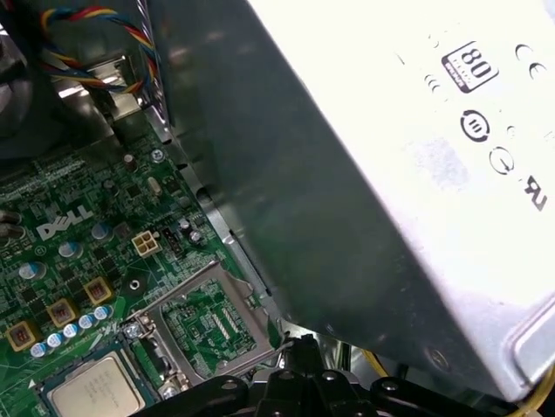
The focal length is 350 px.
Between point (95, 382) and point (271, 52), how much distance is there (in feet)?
0.550

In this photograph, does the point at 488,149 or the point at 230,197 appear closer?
the point at 488,149

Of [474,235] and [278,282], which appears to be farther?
[278,282]

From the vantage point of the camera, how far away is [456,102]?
2.60 inches

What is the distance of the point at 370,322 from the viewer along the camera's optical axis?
3.53 inches

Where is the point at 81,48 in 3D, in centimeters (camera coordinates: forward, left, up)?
(14.4, 8.2, 6.7)

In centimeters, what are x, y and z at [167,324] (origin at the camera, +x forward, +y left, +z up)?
(17.6, 5.6, -6.0)

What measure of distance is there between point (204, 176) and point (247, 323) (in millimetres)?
83

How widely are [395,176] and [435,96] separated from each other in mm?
19

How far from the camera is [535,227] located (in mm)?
63

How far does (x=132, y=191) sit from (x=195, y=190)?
0.112ft

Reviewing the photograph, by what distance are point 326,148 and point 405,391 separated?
0.080 m

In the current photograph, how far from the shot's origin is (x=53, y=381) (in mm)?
157

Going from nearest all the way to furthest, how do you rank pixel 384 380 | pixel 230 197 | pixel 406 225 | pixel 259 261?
pixel 406 225 < pixel 384 380 < pixel 230 197 < pixel 259 261

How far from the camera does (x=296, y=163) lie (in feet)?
0.260

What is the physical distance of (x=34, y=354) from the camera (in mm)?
155

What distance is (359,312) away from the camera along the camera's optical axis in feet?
0.305

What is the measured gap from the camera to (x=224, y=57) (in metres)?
0.083

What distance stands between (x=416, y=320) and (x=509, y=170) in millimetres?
34

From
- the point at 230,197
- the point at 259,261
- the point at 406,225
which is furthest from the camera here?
the point at 259,261

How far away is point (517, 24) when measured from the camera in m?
0.074

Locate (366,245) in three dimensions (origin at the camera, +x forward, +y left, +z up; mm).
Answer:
(70, -18, -7)

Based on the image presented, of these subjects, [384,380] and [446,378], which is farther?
[384,380]
